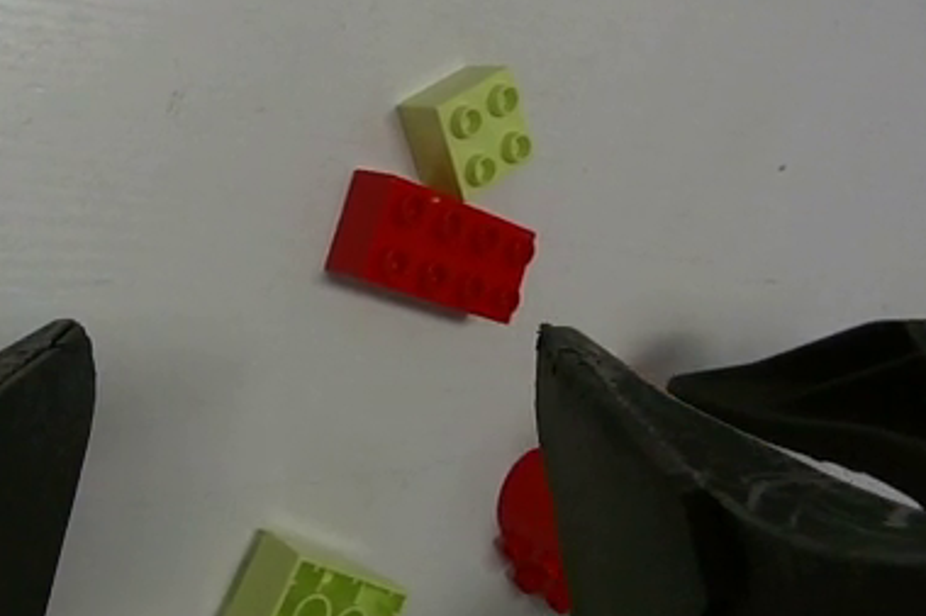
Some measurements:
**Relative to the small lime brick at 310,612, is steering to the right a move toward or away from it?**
away from

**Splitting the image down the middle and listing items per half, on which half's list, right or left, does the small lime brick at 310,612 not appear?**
right

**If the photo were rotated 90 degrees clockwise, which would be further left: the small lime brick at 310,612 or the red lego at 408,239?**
the small lime brick

